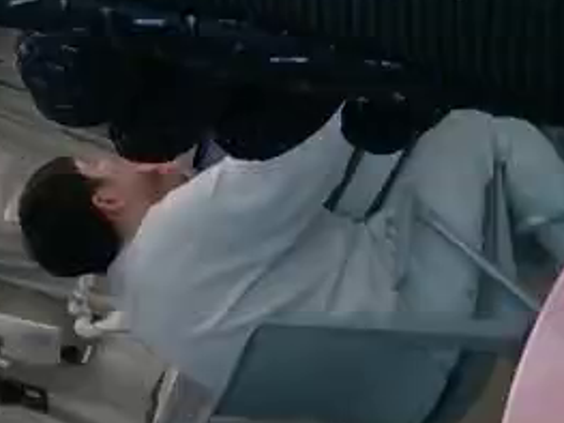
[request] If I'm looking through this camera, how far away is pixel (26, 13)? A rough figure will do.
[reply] It's 8 centimeters away.
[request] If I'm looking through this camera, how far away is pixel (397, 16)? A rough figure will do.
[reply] It's 7 centimeters away.
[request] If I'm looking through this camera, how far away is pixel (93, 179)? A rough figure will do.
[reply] It's 134 centimeters away.
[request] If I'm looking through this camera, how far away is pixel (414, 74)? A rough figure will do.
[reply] It's 8 centimeters away.
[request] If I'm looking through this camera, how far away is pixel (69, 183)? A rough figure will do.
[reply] It's 132 centimeters away.
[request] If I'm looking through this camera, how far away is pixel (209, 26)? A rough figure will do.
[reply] It's 8 centimeters away.
